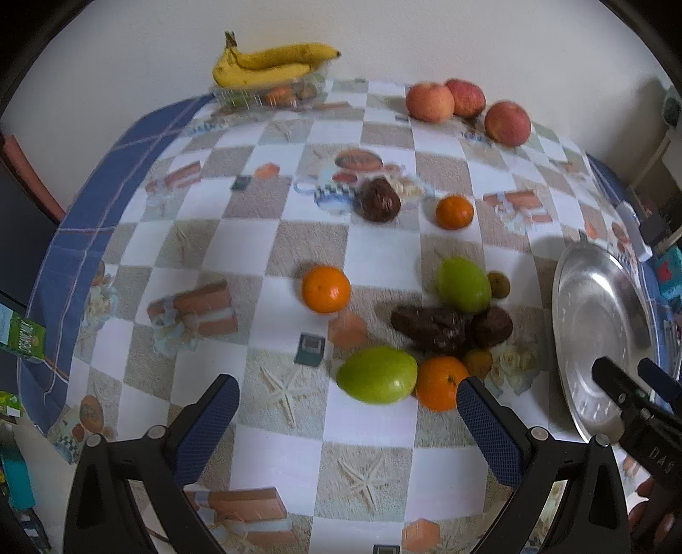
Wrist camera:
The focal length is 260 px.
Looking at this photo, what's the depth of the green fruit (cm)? around 15.5 centimeters
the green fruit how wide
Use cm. around 5.3 centimeters
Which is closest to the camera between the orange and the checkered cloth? the orange
